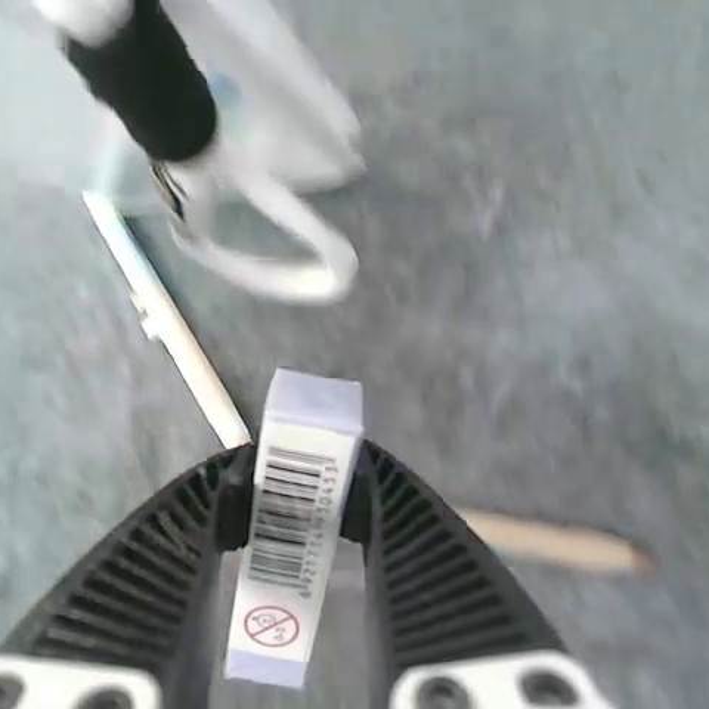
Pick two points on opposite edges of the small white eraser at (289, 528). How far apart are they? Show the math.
True span ≈ 1.6 cm
Edge pixels: (250, 522), (338, 537)
Apparent span = √((338 − 250)² + (537 − 522)²) = 89 px
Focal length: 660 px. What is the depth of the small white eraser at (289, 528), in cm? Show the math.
Depth = focal length × true span ÷ apparent span = 660 × 1.6 ÷ 89 = 11.9 cm
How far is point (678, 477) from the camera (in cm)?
22.5
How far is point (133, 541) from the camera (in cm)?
10.0
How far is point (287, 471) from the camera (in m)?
0.118
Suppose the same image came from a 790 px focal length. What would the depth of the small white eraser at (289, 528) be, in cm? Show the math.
Depth = focal length × true span ÷ apparent span = 790 × 1.6 ÷ 89 = 14.2 cm
